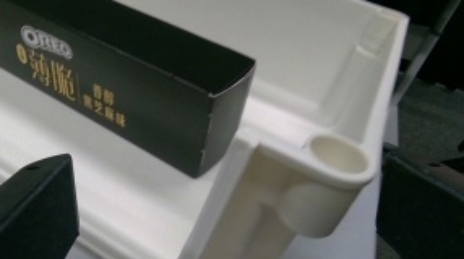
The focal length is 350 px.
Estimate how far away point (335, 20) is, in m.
0.238
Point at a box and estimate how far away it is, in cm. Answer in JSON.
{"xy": [98, 72], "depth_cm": 18.6}
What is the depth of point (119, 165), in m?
0.189
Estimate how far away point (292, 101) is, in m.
0.272
